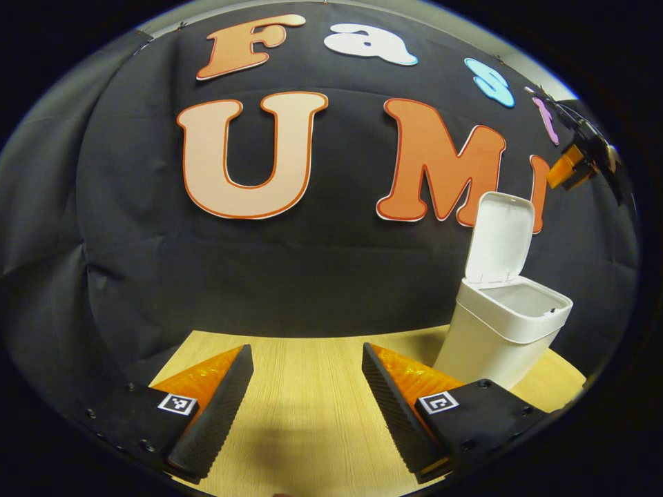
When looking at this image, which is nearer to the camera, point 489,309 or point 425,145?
point 489,309

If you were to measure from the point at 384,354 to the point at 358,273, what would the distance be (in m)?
0.397

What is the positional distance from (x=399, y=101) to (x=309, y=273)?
49.2 cm

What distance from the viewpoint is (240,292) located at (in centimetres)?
51.6

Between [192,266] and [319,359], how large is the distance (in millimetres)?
438

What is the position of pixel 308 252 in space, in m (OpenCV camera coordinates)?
(-0.051, 0.009, 0.484)

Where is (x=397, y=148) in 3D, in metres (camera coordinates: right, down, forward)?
(0.142, -0.234, 0.401)

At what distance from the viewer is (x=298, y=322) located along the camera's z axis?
1.890 ft

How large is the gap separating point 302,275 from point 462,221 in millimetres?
424

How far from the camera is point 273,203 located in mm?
426

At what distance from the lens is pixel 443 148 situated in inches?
15.81

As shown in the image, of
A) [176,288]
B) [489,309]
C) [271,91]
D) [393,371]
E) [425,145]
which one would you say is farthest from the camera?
[176,288]

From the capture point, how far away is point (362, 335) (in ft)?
2.026

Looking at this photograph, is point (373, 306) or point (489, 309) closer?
point (489, 309)

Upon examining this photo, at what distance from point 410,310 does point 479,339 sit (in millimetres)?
310

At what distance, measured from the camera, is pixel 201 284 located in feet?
1.615

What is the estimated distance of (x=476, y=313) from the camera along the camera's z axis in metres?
0.310

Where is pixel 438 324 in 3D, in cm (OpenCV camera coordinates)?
(36.2, 27.9, 63.8)

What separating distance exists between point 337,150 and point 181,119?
0.357 m

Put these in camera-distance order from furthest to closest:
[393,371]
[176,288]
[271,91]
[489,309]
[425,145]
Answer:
[176,288] → [425,145] → [271,91] → [489,309] → [393,371]

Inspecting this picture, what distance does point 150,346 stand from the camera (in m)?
0.396

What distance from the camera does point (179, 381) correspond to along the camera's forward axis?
0.240 feet

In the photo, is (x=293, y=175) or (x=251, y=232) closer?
(x=293, y=175)
